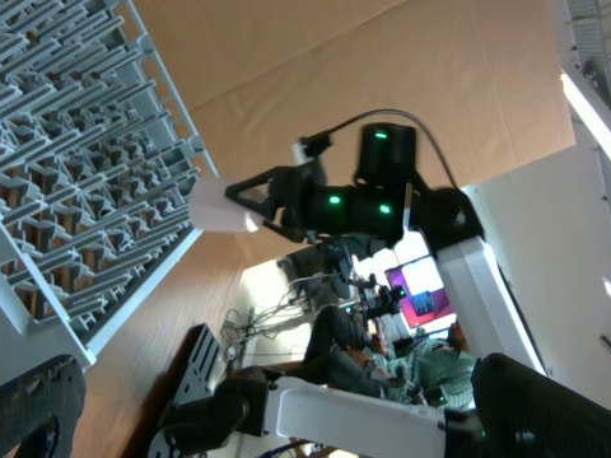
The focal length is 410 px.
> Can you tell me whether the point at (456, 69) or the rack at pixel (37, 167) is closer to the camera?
the rack at pixel (37, 167)
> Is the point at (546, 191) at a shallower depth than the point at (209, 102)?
no
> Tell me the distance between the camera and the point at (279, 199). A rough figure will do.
roughly 47 cm
